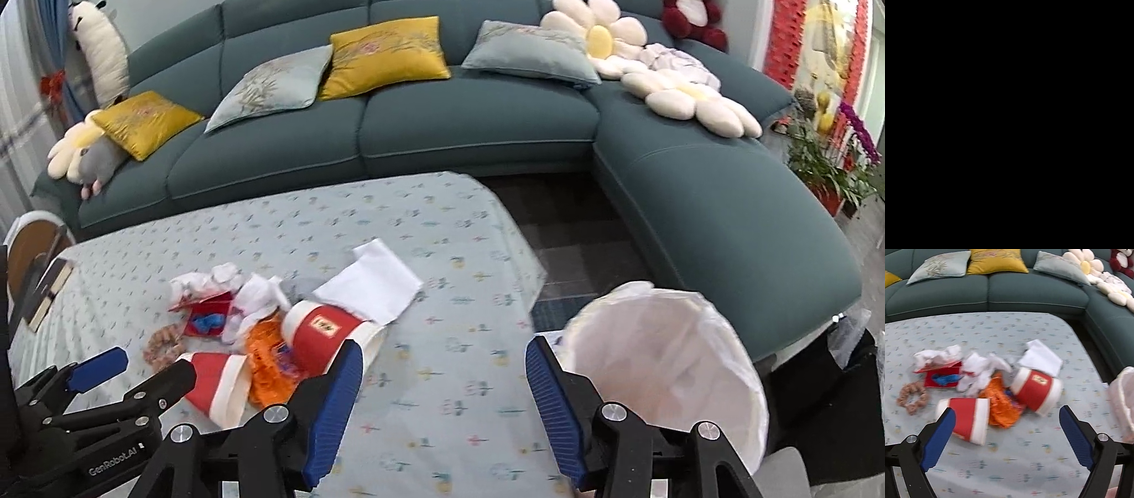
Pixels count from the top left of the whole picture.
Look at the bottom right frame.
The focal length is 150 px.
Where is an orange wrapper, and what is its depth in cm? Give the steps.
Location: (1003, 410)
Endpoints: (986, 386), (1012, 424)
Span in pixels = √((1012 − 986)² + (424 − 386)²) = 46 px
Actual span ≈ 8.4 cm
Depth = focal length × actual span / span in pixels = 150 × 8.4 / 46 = 27.4 cm
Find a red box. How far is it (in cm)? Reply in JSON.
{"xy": [930, 379], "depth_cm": 30.6}
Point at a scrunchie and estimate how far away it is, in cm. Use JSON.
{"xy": [912, 400], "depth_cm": 27.1}
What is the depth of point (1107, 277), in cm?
107.6
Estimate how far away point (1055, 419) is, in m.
0.27
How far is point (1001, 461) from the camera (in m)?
0.22
